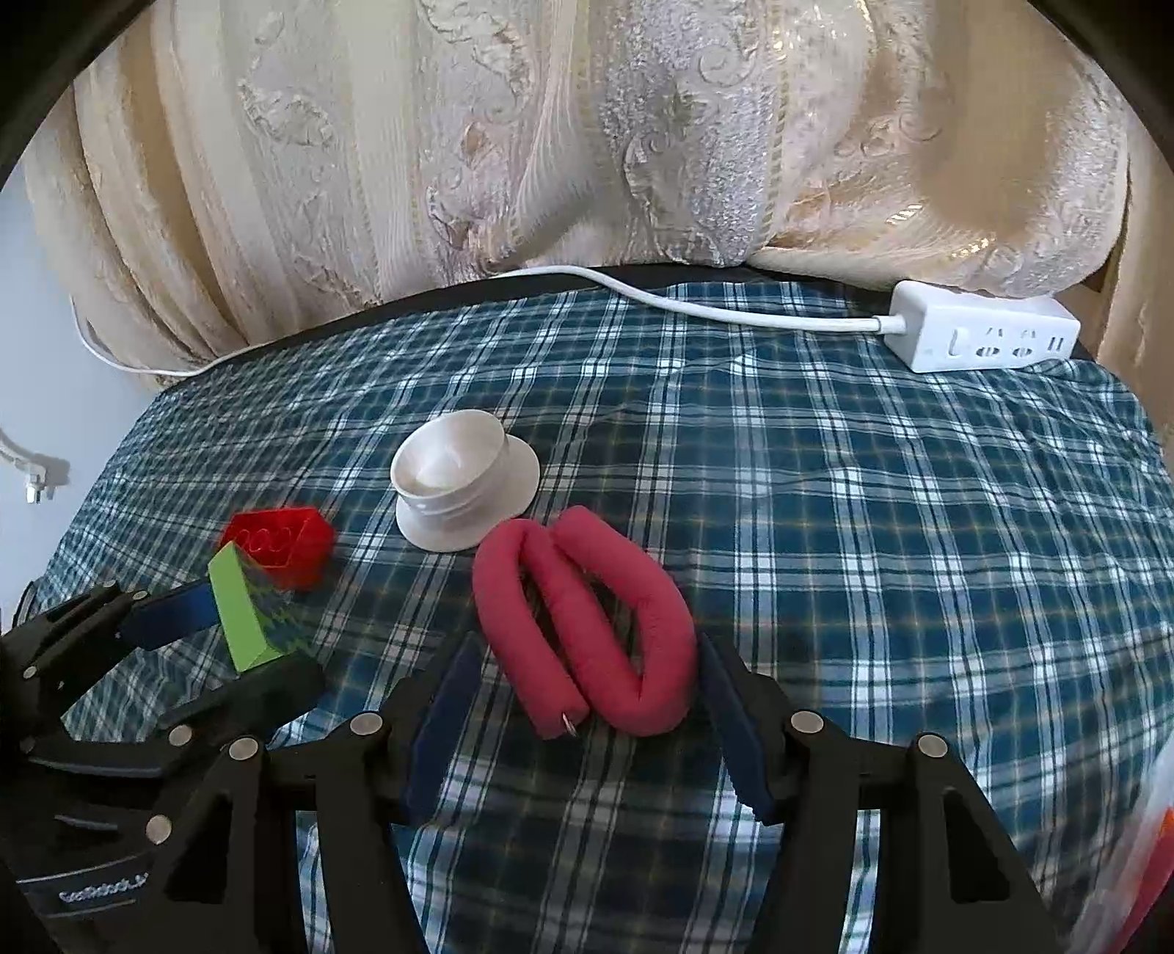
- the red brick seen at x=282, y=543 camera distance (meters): 0.167
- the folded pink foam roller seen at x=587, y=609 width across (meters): 0.055
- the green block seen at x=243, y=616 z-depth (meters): 0.104
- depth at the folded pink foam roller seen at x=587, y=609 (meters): 0.126
